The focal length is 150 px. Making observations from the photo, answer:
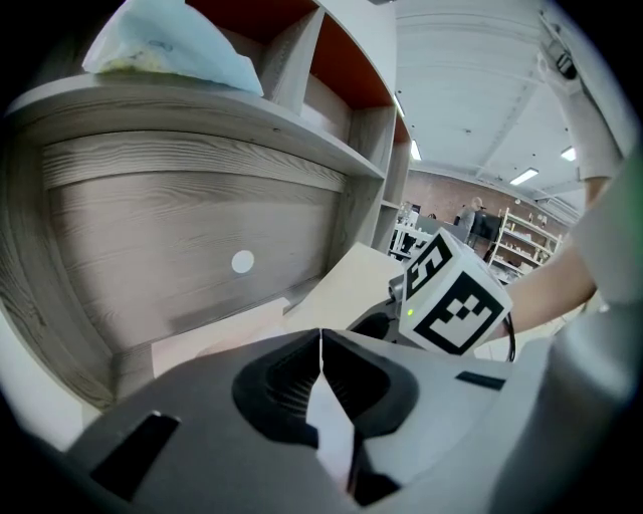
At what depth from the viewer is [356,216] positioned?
431mm

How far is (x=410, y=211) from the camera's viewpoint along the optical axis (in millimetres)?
2411

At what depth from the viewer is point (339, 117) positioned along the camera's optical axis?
0.325 meters

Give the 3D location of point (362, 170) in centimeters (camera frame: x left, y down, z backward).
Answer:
(-9.3, -19.5, -30.7)

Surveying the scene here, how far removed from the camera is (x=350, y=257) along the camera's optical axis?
1.346 ft

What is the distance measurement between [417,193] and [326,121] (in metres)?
5.121

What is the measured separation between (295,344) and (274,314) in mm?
208

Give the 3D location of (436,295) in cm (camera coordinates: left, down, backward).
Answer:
(-7.2, 2.4, -7.9)

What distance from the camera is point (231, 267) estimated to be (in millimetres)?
273

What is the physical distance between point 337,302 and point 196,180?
34.9 cm

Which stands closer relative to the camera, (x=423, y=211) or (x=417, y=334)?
(x=417, y=334)

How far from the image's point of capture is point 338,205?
0.461m

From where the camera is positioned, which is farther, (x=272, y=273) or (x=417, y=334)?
(x=272, y=273)

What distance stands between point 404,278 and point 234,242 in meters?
0.277

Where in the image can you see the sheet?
[332,432]

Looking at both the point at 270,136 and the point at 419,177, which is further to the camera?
the point at 419,177

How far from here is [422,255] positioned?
0.125 meters

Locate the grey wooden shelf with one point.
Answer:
(201, 110)

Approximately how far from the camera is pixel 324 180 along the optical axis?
0.358 m
